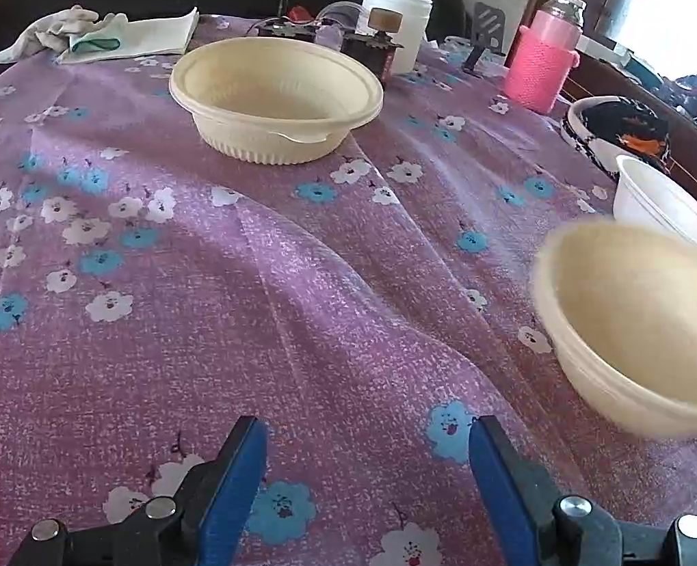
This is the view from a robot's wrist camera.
Q1. how far away is the spot at pixel (555, 217) from the camera in this shot
A1. Roughly 30.7 cm.

Q2. Which is nearest the camera out of the spot at pixel (80, 518) and the spot at pixel (265, 130)?
A2. The spot at pixel (80, 518).

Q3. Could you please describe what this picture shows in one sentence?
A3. A gripper with two dark, blue-lined fingers faces a surface covered in purple floral fabric, with cream bowls, a pink-covered bottle and various other items placed around it.

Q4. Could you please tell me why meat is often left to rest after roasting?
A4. Resting helps the meat hold on to more of its juices when it is sliced.

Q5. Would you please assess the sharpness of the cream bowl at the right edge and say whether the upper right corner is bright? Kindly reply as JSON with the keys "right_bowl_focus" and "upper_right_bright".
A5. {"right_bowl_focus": "blurry", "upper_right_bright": true}

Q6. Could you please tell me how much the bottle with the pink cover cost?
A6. I'm sorry, but the bottle's price can't be determined from the photo.

Q7. Is the spot at pixel (144, 89) or the purple flowered cloth at (261, 277) the nearer one?
A7. The purple flowered cloth at (261, 277).

